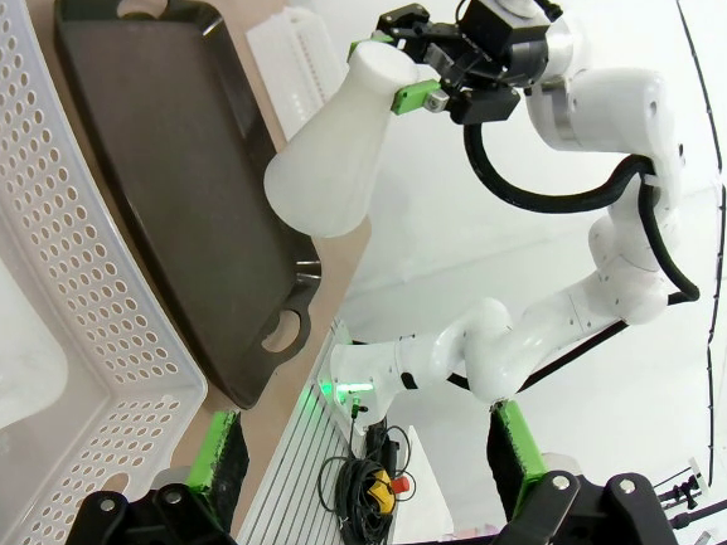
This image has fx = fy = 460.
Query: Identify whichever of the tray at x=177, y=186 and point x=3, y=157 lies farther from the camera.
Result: The tray at x=177, y=186.
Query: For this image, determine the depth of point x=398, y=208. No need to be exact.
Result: Roughly 1597 millimetres.
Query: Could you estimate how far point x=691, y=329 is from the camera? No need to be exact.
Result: Roughly 1413 millimetres.
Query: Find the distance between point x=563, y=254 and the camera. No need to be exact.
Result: Roughly 1526 millimetres.
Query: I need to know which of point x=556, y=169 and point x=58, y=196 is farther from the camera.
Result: Point x=556, y=169.
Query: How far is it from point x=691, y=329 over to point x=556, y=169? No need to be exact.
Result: Roughly 824 millimetres.
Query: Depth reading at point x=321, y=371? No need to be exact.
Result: Roughly 945 millimetres.
